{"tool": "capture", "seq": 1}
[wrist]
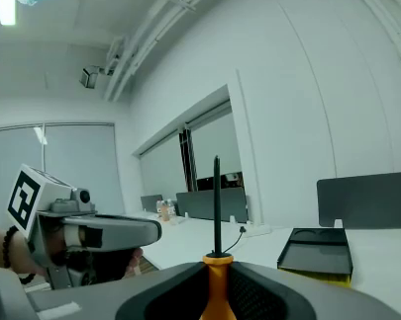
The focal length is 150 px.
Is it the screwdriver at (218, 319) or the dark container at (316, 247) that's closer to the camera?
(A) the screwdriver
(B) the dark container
A
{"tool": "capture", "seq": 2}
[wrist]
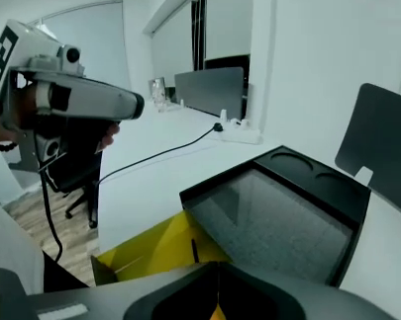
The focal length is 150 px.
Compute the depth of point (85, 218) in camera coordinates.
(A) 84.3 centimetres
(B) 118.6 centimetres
B
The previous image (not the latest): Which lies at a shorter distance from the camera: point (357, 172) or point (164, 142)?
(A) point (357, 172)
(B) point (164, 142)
A
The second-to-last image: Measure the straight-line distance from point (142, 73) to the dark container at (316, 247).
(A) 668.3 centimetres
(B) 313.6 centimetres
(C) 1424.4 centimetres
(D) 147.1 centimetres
B
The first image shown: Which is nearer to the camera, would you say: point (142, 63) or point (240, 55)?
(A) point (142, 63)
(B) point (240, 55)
B
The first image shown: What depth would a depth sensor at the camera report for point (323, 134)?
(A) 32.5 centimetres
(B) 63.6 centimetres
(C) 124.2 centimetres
B
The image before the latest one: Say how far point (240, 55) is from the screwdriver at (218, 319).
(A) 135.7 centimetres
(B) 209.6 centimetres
A
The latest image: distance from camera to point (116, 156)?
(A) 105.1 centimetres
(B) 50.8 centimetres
B
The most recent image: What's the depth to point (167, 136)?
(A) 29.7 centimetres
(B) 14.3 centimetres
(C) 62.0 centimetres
C
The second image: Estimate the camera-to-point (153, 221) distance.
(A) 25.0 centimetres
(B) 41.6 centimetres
A
